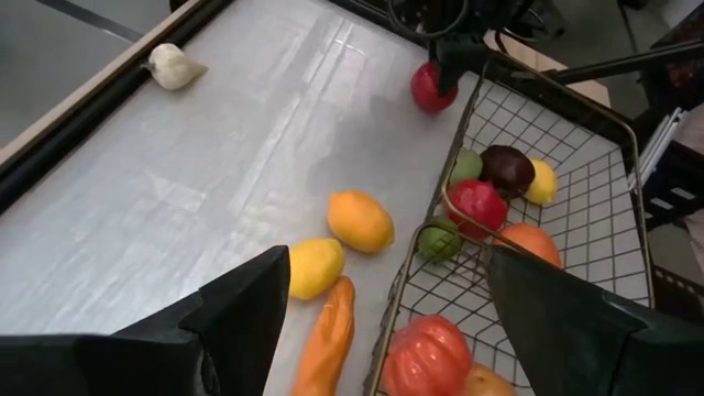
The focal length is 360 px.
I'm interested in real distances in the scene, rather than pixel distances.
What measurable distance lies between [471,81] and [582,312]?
2.095 feet

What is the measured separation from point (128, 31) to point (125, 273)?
1766mm

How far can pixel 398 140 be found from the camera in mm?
506

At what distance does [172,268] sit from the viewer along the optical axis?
0.330m

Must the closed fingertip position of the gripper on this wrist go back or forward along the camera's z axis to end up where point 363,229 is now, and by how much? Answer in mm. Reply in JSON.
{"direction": "forward", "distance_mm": 259}

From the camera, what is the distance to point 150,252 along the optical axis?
33.2 cm

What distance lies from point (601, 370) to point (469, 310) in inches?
14.14

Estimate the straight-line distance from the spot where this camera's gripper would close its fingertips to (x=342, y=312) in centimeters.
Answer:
23.4

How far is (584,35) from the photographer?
321.8cm

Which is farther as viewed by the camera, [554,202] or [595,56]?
[595,56]

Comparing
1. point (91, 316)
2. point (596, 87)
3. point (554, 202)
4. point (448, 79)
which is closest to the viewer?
point (91, 316)

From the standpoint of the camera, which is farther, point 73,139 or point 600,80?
point 600,80

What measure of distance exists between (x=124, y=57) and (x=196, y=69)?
0.080 meters

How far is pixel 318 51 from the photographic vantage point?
55.1 centimetres

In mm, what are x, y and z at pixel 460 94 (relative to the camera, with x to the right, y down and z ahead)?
(179, -184, 608)

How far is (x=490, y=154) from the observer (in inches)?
18.52

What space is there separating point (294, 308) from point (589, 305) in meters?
0.308

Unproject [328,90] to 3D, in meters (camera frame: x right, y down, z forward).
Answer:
(-0.039, -0.160, 0.513)

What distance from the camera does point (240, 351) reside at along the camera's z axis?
7.2cm

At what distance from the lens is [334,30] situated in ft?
1.935

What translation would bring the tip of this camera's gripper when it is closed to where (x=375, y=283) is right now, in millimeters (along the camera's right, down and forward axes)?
(11, 69, 275)

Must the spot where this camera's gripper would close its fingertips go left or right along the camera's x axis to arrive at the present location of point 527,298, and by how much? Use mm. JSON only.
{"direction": "right", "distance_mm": 31}

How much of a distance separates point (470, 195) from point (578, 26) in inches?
149.87

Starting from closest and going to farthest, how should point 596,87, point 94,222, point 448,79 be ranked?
point 94,222, point 448,79, point 596,87

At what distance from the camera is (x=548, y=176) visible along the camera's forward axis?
491 mm

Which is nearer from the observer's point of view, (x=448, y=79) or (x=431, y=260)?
(x=431, y=260)

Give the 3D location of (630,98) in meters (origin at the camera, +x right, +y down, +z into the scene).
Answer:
(2.110, -0.793, 2.701)
